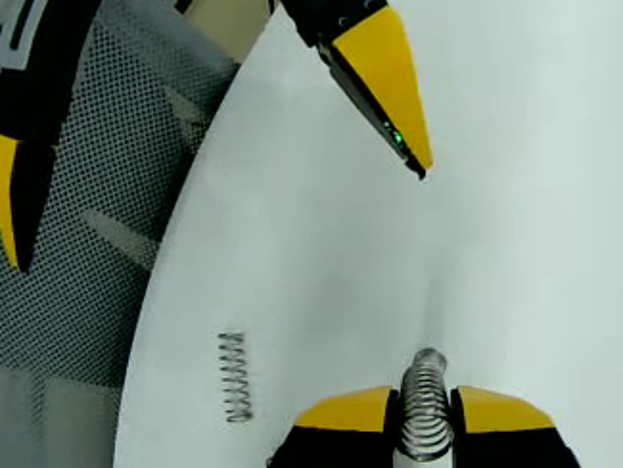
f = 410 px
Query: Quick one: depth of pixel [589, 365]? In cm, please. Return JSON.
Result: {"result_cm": 17.2}
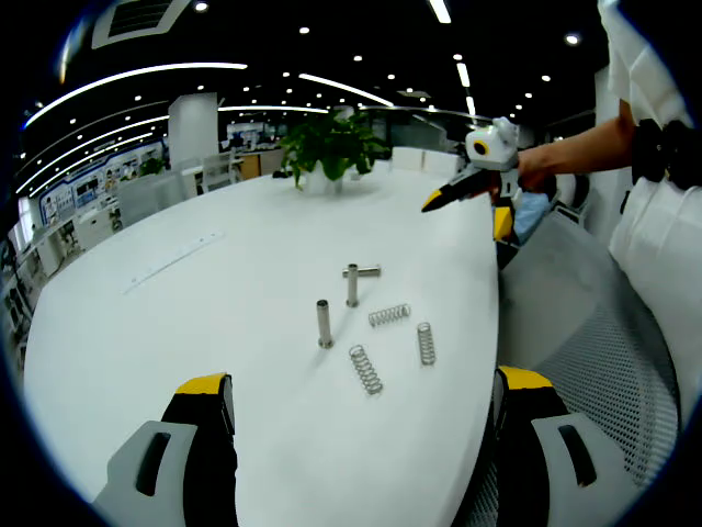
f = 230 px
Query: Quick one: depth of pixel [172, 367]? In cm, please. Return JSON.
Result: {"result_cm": 18.6}
